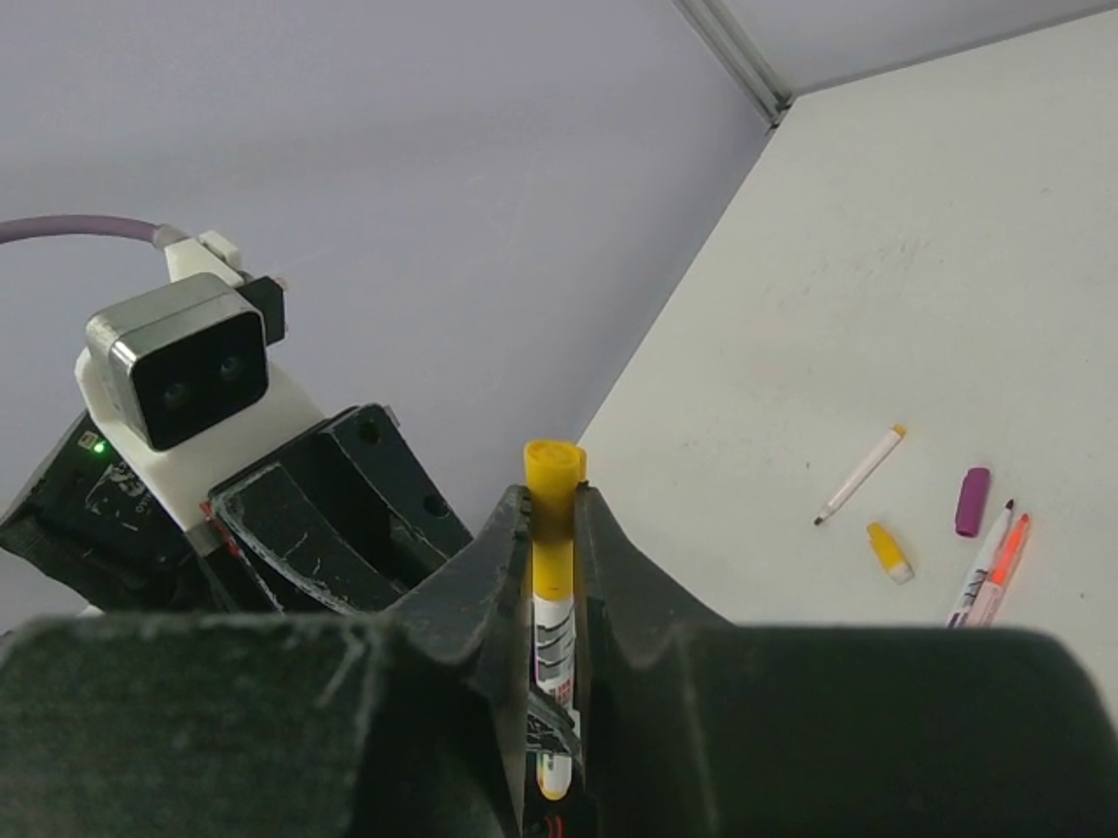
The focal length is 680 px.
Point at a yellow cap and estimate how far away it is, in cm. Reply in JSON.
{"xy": [890, 552], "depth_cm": 41.4}
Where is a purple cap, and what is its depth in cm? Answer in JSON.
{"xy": [972, 501], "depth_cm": 39.4}
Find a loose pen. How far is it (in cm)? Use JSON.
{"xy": [860, 473], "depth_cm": 46.3}
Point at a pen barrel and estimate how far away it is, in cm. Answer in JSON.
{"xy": [551, 655], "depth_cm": 17.4}
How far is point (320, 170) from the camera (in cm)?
64.6
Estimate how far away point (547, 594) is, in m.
0.159
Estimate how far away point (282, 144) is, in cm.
62.6
